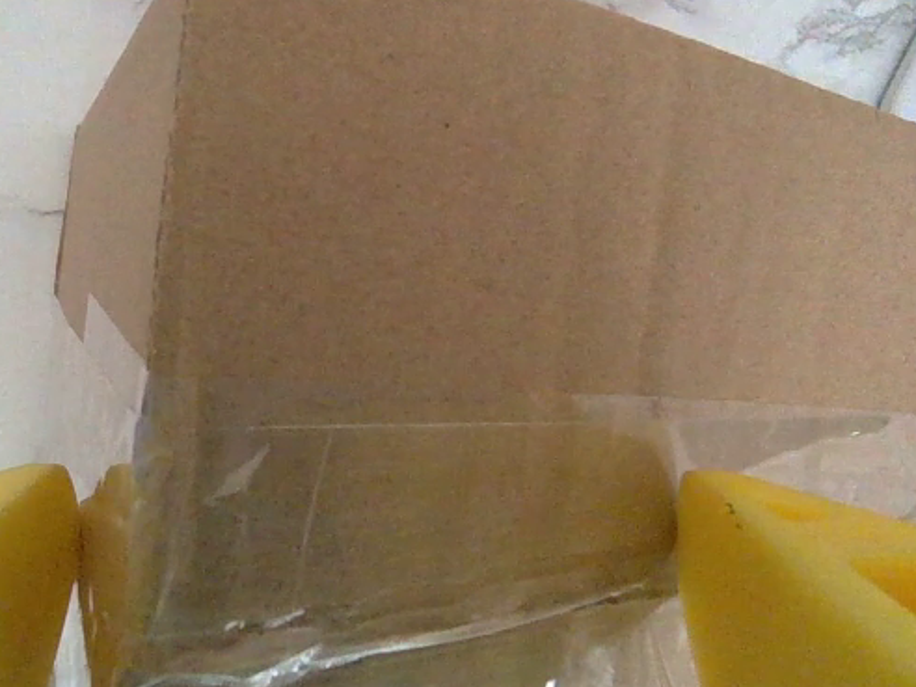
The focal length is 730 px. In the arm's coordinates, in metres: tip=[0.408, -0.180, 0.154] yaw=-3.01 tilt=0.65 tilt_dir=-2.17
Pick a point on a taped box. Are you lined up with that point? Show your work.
Taped box: pixel (516, 213)
Where the gripper would land, going straight down: (371, 508)
Error right in the picture ≈ 0.004 m
Error up in the picture ≈ 0.038 m
Picture right, in the arm's axes = (cos(yaw), sin(yaw)) = (cos(-3.01), sin(-3.01)) = (-0.991, -0.131)
Picture up, in the arm's axes = (-sin(yaw), cos(yaw)) = (0.131, -0.991)
Move = error right × picture right + error up × picture up = 0.004 × (-0.991, -0.131) + 0.038 × (0.131, -0.991) = (0.001, -0.038) m
Target = tip + move = (0.408, -0.180) + (0.001, -0.038) = (0.409, -0.218) m
Length of the move = √(0.001² + (-0.038)²) = 0.038 m
Lined up (within 0.02 m)? 0.038 ≥ 0.02, so no
